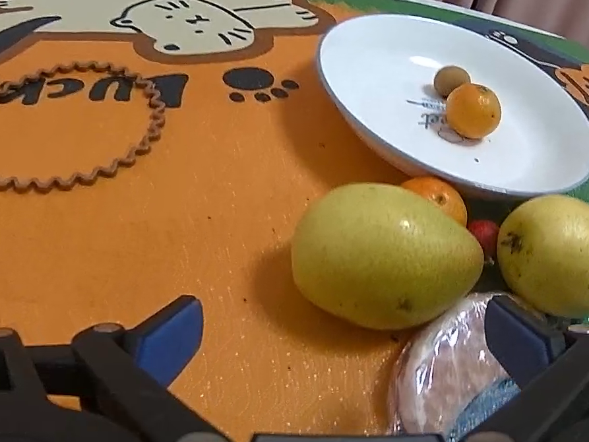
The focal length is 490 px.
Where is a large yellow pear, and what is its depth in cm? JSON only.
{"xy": [378, 256], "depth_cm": 18.6}
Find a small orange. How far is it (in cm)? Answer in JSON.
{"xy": [473, 109], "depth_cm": 32.1}
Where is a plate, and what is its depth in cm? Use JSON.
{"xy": [378, 62], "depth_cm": 36.5}
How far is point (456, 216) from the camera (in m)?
0.244
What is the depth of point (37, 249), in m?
0.203
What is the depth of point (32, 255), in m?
0.200
